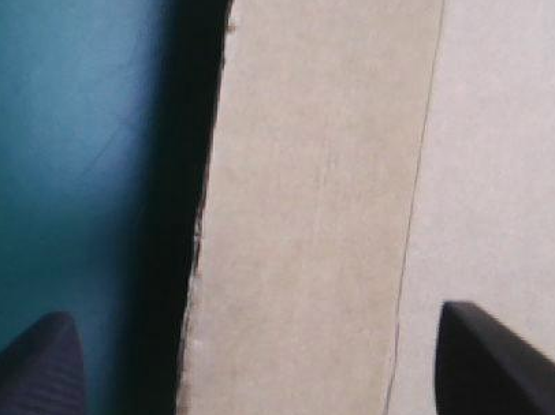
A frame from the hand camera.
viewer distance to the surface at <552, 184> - 10.4 in.
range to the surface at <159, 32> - 8.0 in.
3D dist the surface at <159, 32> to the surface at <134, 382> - 4.3 in.
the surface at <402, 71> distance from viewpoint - 9.0 in.
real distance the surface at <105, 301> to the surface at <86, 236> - 0.8 in.
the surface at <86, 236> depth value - 7.9 in.
